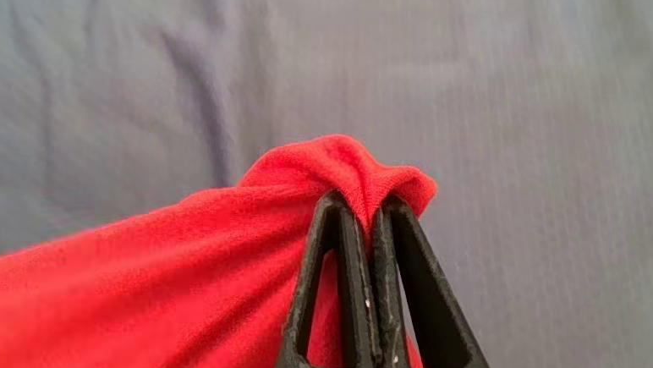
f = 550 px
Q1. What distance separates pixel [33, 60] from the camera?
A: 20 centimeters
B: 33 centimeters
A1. B

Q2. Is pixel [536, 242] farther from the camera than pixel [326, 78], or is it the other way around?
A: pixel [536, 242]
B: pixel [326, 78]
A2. B

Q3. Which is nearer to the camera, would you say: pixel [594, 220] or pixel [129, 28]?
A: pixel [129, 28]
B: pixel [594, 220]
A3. B

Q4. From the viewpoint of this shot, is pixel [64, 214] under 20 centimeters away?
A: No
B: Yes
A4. A

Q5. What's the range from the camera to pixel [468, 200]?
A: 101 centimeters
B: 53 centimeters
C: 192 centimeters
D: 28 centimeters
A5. D

